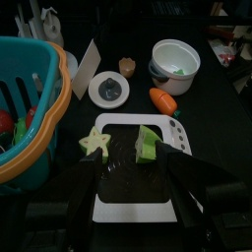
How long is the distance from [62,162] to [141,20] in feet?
1.910

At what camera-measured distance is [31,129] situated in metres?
0.203

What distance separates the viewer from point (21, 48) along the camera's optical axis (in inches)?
12.46

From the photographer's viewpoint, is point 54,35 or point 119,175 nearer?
point 119,175

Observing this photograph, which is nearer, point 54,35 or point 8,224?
point 8,224

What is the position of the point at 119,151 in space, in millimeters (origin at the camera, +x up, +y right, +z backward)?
(-43, -16, -353)

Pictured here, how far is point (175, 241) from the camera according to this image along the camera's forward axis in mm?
276

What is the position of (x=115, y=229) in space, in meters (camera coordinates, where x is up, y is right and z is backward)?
(-0.141, -0.020, -0.280)

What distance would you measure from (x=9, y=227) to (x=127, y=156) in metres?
0.246

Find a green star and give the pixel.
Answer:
(95, 143)

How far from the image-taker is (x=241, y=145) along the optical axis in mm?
397

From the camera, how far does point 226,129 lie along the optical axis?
420mm

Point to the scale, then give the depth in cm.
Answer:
(134, 168), 33.5 cm

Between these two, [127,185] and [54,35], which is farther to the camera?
[54,35]

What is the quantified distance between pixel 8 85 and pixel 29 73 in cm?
5.8

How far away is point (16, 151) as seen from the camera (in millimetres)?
189

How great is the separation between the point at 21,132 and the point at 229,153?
1.645 ft

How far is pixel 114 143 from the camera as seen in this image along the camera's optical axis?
14.34 inches

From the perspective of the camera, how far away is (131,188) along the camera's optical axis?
0.313m
